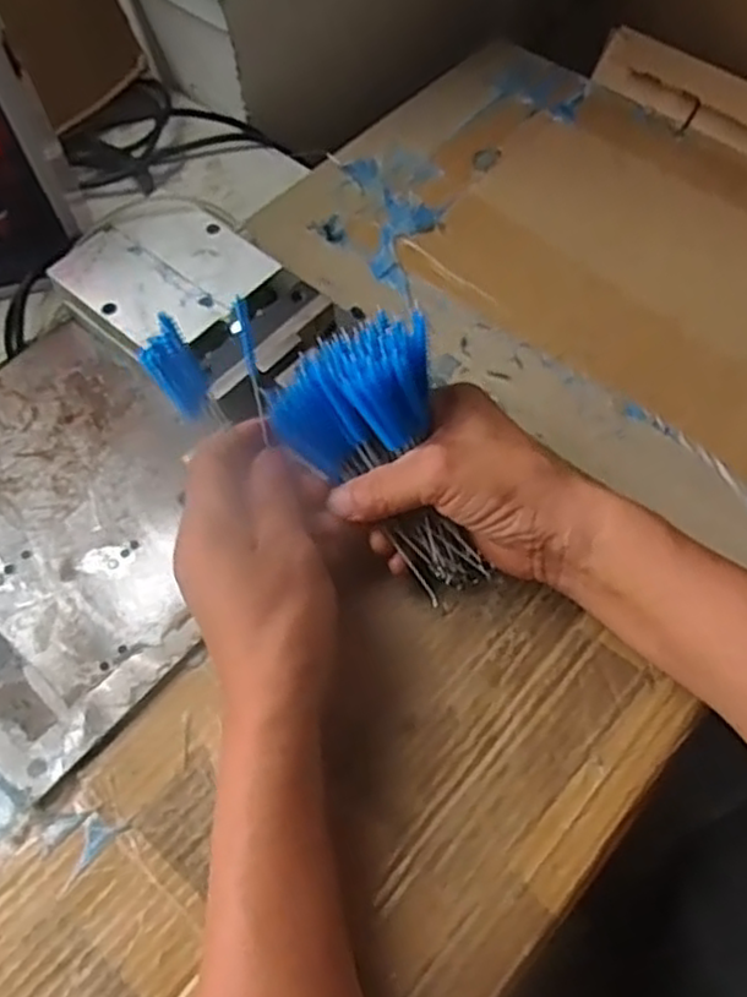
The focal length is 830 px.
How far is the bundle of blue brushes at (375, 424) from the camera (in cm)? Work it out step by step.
Opposite edges: (363, 323), (436, 604)
Physical size ≈ 14.4 cm
Size in the image = √((436 - 363)² + (604 - 323)²) = 290 px
Depth = focal length × physical size / size in the image = 830 × 14.4 / 290 = 41.2 cm
